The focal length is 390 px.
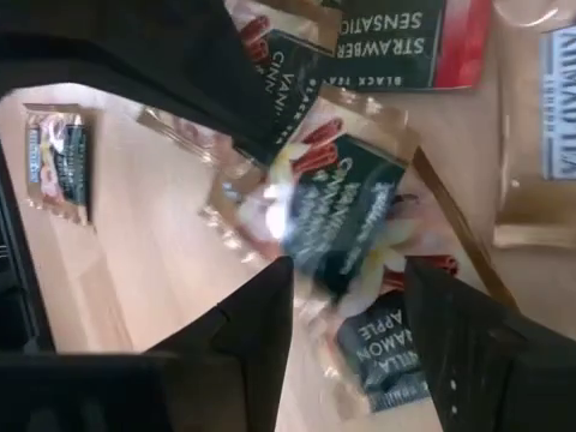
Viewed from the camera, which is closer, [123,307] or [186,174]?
[186,174]

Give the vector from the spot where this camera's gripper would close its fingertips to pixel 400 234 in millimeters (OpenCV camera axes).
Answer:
(14, -13, 3)

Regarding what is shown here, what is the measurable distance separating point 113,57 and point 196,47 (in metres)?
0.023

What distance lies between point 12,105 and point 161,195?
0.178m

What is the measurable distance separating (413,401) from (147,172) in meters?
0.148

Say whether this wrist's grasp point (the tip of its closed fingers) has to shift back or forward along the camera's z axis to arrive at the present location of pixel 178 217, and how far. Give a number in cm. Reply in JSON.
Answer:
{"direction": "forward", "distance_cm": 6.7}

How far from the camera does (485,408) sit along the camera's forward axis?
0.063m

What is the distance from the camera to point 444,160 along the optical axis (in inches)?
4.02

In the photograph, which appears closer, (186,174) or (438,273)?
(438,273)

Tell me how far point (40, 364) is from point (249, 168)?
10.5 centimetres

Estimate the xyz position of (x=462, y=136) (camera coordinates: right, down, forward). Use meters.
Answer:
(0.046, -0.021, 0.099)

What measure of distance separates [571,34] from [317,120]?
66mm

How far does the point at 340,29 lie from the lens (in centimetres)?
11.7

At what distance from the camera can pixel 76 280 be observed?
9.38 inches

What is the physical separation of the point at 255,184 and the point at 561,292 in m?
0.094

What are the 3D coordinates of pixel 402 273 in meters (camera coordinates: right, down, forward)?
(0.033, 0.016, 0.111)

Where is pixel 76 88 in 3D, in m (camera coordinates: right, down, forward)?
(-0.116, -0.070, 0.222)

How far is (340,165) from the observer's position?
0.112m

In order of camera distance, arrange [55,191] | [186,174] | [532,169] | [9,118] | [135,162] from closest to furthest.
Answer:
[532,169]
[186,174]
[135,162]
[55,191]
[9,118]

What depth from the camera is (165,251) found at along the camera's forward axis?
0.182 metres

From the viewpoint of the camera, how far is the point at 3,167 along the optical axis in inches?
11.80

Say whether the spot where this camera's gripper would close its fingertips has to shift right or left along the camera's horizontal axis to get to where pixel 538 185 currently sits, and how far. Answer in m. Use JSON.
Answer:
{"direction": "right", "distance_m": 0.040}

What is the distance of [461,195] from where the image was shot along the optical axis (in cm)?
10.0

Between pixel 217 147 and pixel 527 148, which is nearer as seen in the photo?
pixel 527 148

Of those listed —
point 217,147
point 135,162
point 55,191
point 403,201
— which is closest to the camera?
point 403,201

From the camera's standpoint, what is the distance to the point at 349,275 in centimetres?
11.7

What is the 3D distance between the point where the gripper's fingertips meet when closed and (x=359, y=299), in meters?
0.013
